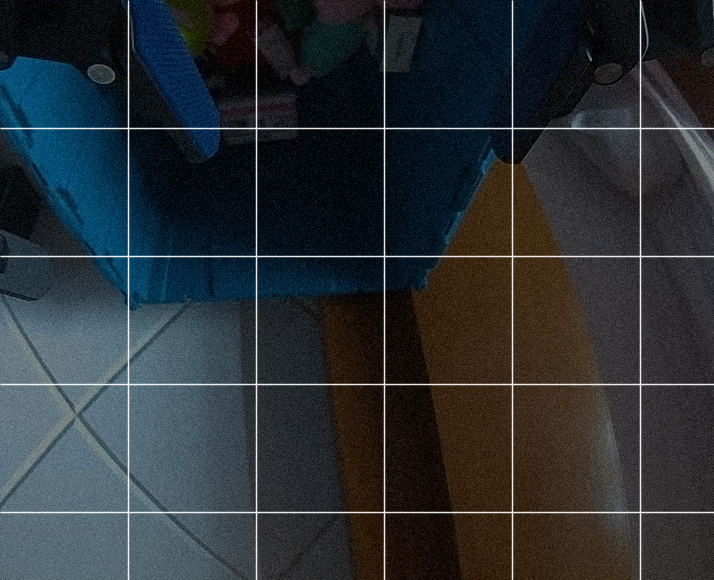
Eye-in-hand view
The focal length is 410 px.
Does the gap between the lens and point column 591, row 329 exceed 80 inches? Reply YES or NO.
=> NO
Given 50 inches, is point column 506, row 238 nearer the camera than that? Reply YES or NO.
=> YES
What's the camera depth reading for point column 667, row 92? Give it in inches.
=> 30.9 inches
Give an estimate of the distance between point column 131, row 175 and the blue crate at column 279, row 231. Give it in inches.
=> 8.8 inches
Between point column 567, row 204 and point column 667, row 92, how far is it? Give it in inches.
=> 18.4 inches
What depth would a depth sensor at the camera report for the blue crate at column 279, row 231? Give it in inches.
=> 22.5 inches
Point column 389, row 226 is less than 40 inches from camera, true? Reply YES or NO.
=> YES
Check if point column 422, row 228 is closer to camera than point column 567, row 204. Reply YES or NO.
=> YES
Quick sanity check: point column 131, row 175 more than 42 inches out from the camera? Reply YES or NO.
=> NO
